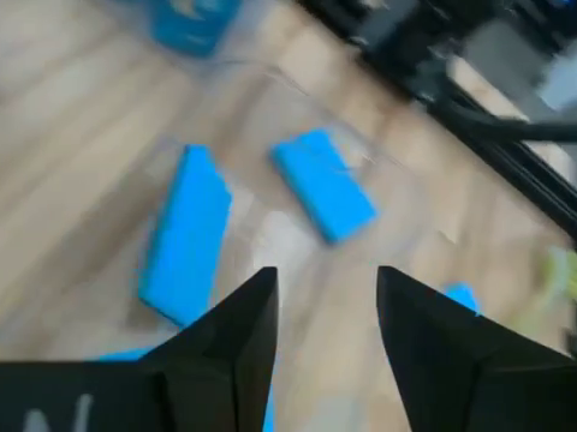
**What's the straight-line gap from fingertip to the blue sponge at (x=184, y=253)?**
0.15 meters.

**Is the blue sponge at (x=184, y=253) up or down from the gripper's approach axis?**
Down.

